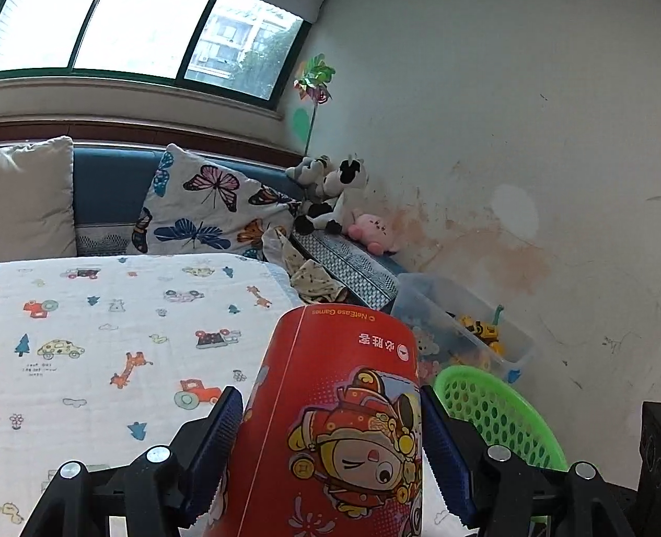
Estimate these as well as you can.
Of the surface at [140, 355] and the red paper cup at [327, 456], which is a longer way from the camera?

the surface at [140, 355]

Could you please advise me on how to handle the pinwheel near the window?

Hold it gently by its thin stick and avoid bending the delicate blades.

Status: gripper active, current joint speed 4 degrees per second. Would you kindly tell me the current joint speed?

The current joint speed is 4 degrees per second.

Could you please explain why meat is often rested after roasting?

Resting lets the juices settle back through the meat so that it stays moist when sliced.

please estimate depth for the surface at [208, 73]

about 63.2 in

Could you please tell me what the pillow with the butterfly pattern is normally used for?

It is normally used for resting against or supporting the head or back.

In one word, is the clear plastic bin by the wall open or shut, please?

Open

